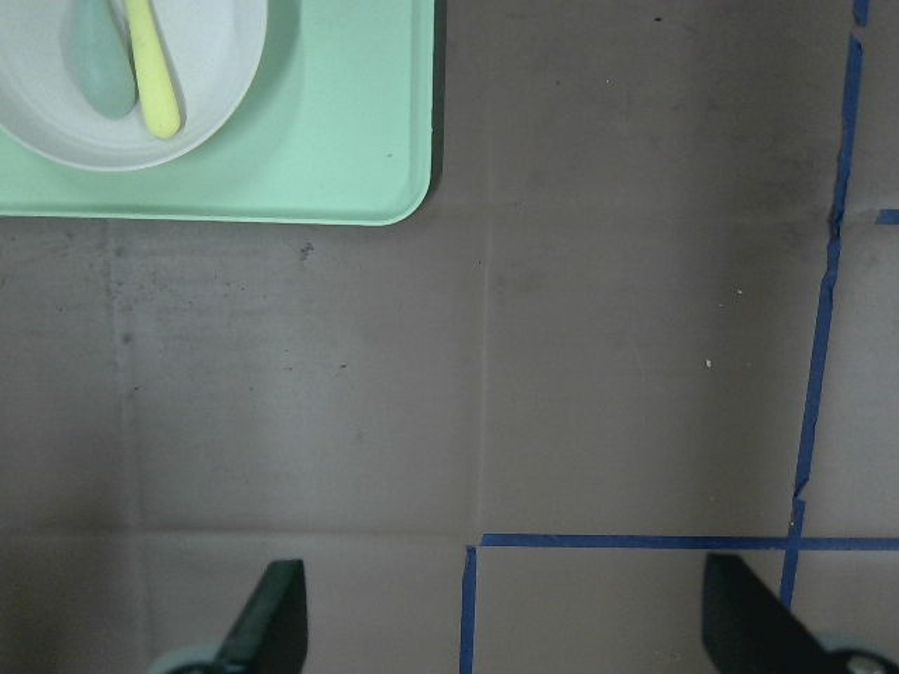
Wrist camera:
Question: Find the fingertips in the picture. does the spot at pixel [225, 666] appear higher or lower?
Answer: lower

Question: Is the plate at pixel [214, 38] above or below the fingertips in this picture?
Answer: above

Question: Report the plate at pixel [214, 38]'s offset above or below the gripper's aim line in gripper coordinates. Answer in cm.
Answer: up: 21.8

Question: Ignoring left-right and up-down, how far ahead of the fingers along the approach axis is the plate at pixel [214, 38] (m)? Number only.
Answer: 0.267

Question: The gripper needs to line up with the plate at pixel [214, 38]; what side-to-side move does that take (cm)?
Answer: left: 16.2

